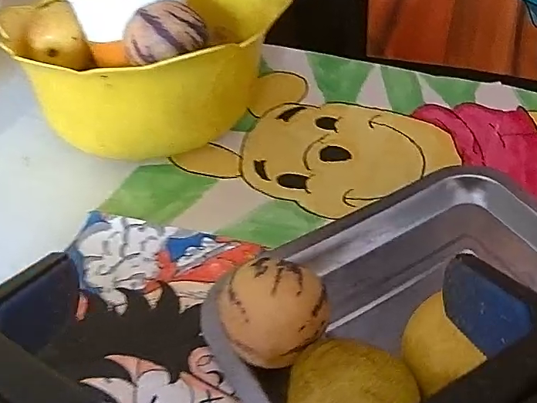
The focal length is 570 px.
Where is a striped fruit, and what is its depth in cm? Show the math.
Location: (168, 28)
Opposite edges: (124, 41), (201, 18)
Apparent size = √((201 - 124)² + (41 - 18)²) = 80 px
True size ≈ 4.9 cm
Depth = focal length × true size / apparent size = 570 × 4.9 / 80 = 34.9 cm
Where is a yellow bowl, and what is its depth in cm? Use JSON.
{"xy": [168, 108], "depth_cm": 36.8}
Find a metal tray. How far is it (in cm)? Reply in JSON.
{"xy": [382, 258], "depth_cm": 31.7}
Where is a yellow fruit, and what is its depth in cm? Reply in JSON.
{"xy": [335, 376], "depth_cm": 20.3}
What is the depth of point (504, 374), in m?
0.068
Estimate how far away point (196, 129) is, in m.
0.398
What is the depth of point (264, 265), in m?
0.263
